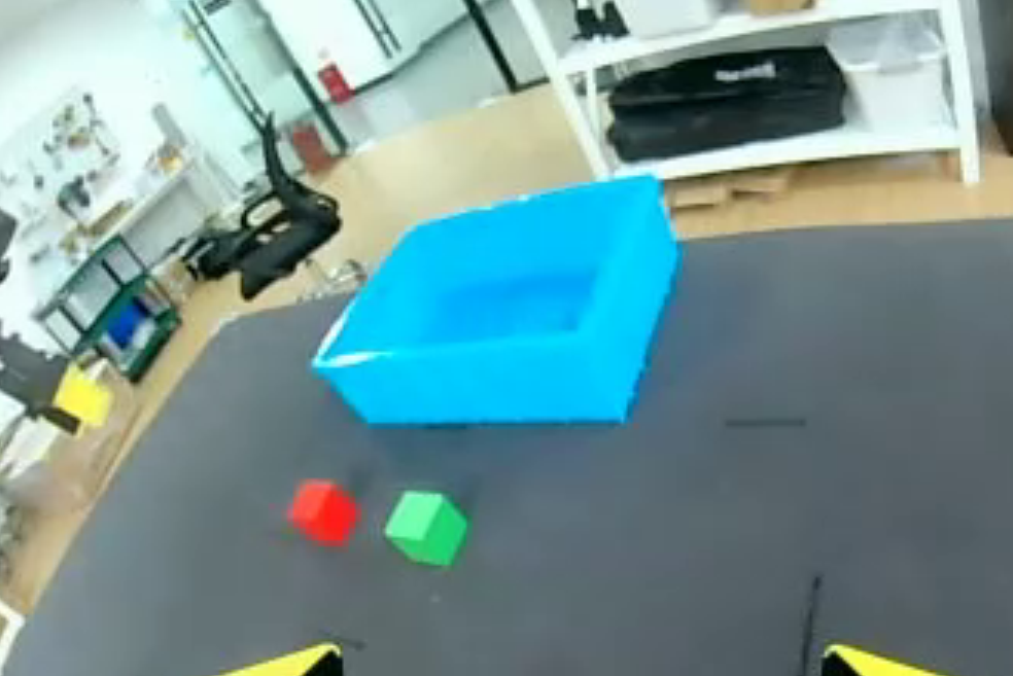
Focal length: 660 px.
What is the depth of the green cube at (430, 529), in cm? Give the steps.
Physical size ~ 4.5 cm
Edge pixels: (393, 510), (462, 545)
Size in the image = sqrt((462 - 393)**2 + (545 - 510)**2) = 77 px
Distance from the camera = focal length * physical size / size in the image = 660 * 4.5 / 77 = 38.6 cm
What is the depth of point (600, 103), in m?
1.87
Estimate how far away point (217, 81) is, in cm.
338.2
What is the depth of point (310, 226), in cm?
195.4
